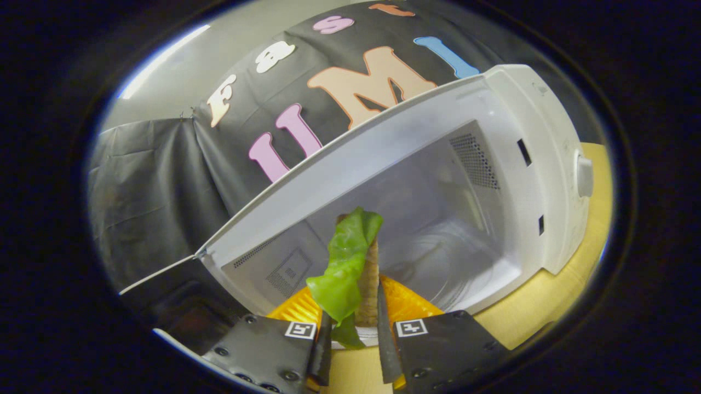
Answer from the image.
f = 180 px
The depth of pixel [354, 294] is 3.7 inches.
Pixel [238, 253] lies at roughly 4.7 inches from the camera.
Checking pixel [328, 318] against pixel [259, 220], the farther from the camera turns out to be pixel [259, 220].
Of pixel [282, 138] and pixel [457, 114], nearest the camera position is pixel [457, 114].
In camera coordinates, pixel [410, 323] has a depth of 2.4 inches.
